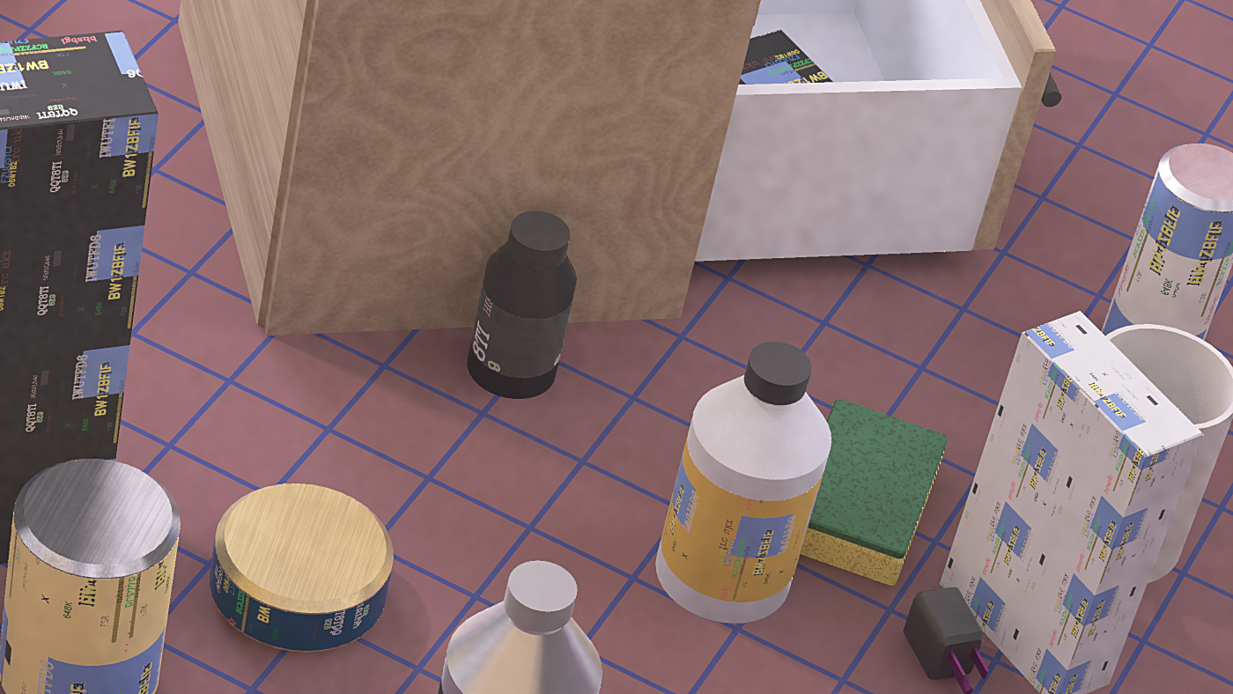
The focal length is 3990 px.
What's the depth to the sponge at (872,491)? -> 1.99 metres
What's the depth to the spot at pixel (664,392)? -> 2.06 metres
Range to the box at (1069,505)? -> 1.88 metres
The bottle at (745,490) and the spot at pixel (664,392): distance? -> 0.18 metres
